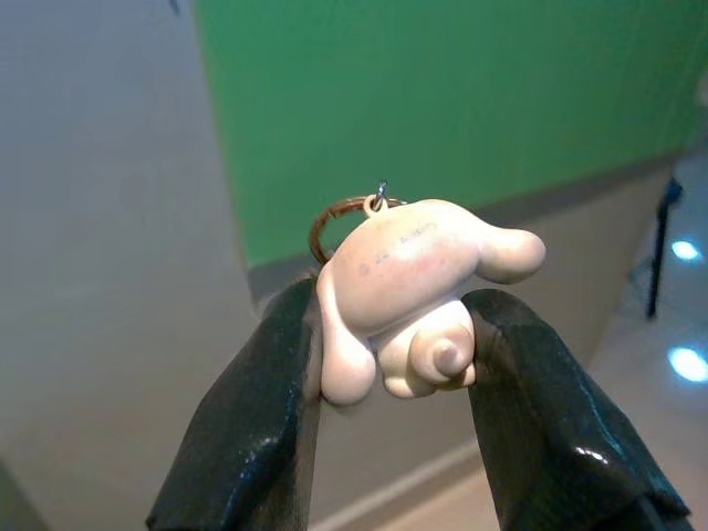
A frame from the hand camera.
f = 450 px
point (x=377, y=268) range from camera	8 centimeters
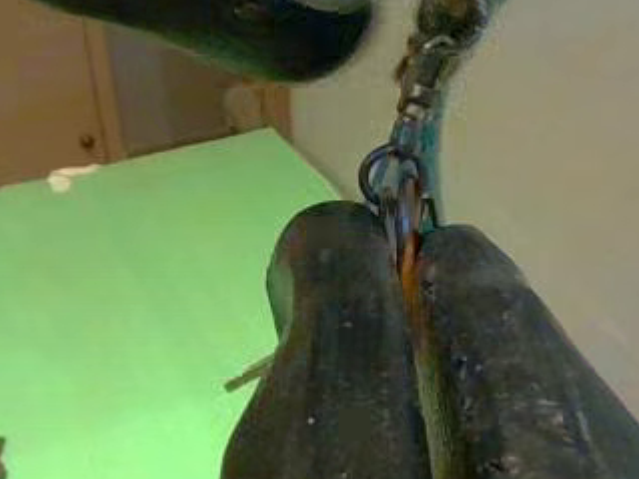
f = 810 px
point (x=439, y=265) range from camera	8 centimeters
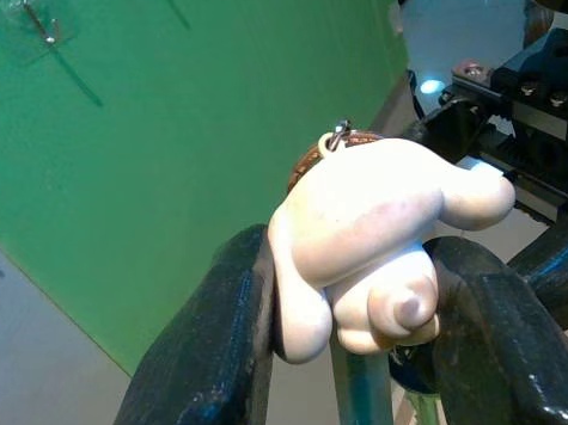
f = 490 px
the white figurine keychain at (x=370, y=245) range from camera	8 centimeters
